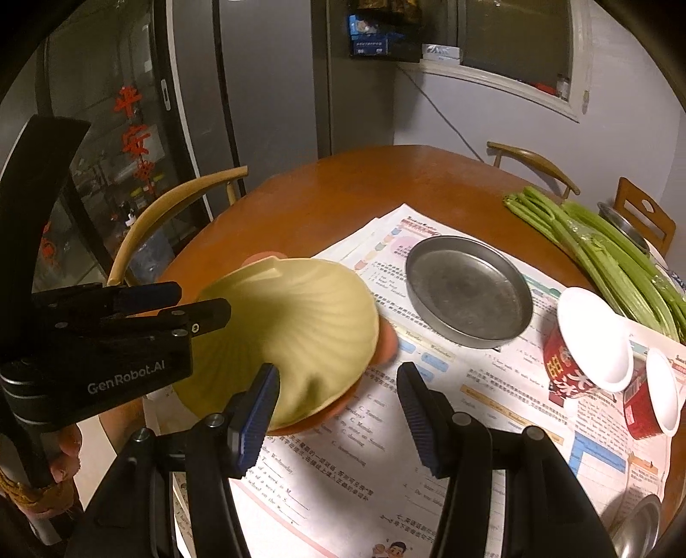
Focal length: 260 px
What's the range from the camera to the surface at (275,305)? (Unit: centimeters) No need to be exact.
approximately 21 cm
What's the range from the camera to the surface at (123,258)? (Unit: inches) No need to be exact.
approximately 16 in
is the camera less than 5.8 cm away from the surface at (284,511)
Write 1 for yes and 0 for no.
0
